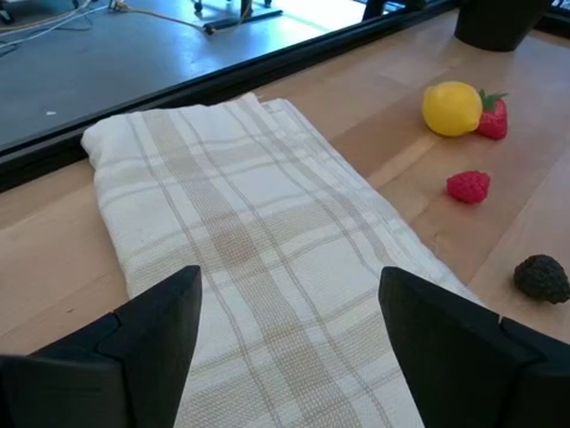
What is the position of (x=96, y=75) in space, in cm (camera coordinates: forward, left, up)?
(199.7, 102.0, 75.1)

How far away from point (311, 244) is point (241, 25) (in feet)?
9.393

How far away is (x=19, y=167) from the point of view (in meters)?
0.246

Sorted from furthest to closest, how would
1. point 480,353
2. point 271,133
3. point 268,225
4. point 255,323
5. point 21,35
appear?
point 21,35
point 271,133
point 268,225
point 255,323
point 480,353

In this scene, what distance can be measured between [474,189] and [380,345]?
154mm

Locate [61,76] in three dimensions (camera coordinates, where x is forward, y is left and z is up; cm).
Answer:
(194.7, 119.4, 73.4)

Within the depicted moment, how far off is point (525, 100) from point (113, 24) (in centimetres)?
281.0

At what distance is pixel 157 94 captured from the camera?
1.027ft

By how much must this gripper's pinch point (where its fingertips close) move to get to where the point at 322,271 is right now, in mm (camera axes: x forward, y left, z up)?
(102, -20, -11)

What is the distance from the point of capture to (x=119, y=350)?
0.060 meters

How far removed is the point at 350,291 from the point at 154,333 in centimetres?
15.0

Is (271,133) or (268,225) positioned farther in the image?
(271,133)

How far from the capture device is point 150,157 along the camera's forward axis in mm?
258

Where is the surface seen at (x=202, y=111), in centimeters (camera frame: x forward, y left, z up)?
(29.6, 6.5, 8.0)

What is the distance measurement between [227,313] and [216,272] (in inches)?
0.95

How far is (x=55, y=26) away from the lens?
2.390 metres

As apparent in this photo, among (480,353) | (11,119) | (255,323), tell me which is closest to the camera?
(480,353)

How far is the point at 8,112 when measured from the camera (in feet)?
5.469

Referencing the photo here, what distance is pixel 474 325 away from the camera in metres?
0.072

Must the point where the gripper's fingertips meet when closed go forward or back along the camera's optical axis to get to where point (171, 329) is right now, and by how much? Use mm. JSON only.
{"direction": "back", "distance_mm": 31}

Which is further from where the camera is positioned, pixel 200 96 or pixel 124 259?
pixel 200 96

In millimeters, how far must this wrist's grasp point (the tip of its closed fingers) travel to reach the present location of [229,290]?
92

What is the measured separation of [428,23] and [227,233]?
20.33 inches

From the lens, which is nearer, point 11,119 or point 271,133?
point 271,133

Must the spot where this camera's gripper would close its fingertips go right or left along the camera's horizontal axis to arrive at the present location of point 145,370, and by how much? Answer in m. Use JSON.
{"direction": "left", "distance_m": 0.026}

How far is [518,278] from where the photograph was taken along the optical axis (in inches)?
9.41

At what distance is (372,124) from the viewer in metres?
0.358
